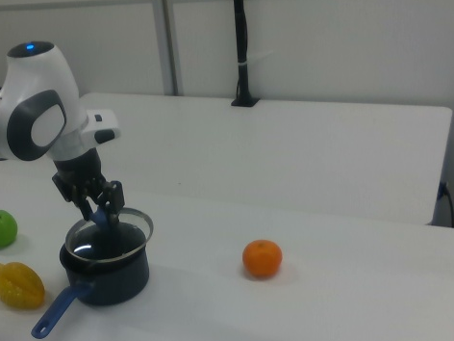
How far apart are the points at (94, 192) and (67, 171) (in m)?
0.069
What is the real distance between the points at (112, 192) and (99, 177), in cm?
3.5
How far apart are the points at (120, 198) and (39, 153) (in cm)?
21.2
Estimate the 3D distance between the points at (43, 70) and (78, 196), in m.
0.274
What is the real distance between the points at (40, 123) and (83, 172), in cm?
16.2
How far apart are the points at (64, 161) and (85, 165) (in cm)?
3.3
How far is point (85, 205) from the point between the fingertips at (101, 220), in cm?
4.0
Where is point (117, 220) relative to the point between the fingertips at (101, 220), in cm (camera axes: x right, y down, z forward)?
3.2, 0.0, -2.7
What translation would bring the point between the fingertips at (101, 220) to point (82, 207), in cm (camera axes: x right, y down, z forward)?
-3.4, -2.3, -1.2
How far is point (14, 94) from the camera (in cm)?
81.2
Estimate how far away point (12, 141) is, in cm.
80.6
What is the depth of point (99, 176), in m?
0.993
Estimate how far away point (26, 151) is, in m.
0.823
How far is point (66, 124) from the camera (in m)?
0.898
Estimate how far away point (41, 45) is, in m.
0.845
